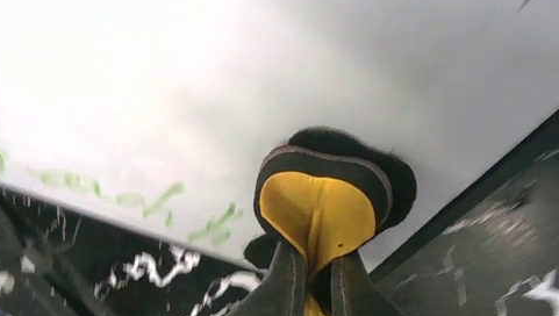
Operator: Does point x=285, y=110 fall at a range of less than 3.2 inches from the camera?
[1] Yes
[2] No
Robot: 2
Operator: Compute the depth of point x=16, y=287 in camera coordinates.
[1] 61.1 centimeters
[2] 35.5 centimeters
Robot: 2
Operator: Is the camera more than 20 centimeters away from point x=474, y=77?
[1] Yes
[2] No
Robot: 2
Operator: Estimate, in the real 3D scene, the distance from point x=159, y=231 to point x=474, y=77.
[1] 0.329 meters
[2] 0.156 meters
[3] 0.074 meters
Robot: 2
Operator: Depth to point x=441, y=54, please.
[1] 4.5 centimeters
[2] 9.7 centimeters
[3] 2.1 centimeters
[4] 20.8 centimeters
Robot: 2
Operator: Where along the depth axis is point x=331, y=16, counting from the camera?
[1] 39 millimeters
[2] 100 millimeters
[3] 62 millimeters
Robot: 2
